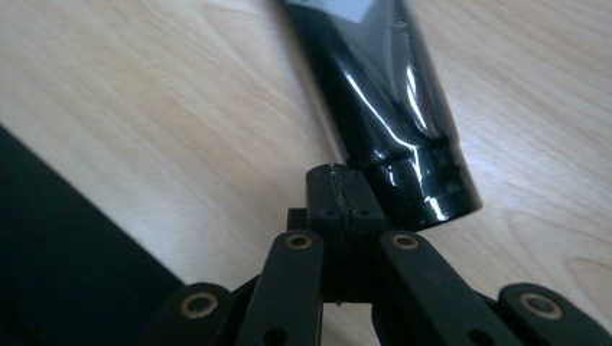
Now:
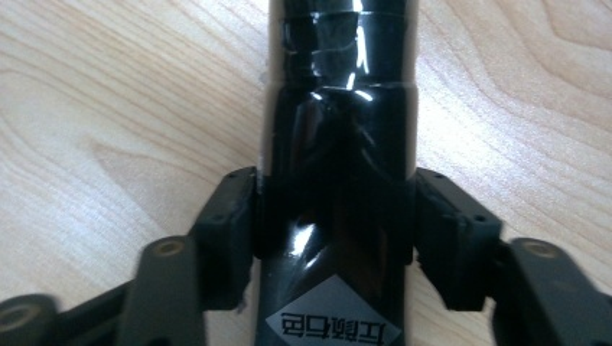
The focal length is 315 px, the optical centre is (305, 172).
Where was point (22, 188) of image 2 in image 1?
[146, 39]
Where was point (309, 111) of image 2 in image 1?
moved
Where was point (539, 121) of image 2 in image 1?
out of view
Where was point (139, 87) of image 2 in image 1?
out of view
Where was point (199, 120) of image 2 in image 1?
out of view
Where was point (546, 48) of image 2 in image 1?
out of view
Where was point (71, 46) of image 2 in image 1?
out of view
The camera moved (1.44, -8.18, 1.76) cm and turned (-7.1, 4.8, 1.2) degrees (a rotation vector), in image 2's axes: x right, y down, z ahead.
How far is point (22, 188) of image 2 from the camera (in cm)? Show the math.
Same point in image 1: (146, 39)
Lens distortion: small
Corrected for the turn = (146, 39) rotated by (7.1, -4.8, -1.2) degrees = (96, -14)
Disparity in y = -14 − 188 = -202 px
Pixels from centre = -14 − 172 = -186 px
Depth = (focal length × move down − pixels from centre × move ahead) / disparity = (315 × (-8.18) − (-186) × 1.76) / (-202) = (-2576.7 − (-327.36)) / (-202) = -2249.34 / (-202) = 11.1 cm
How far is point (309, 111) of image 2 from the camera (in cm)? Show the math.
Same point in image 1: it moved, so can't triangulate
Estimated depth ≈ 7.2 cm
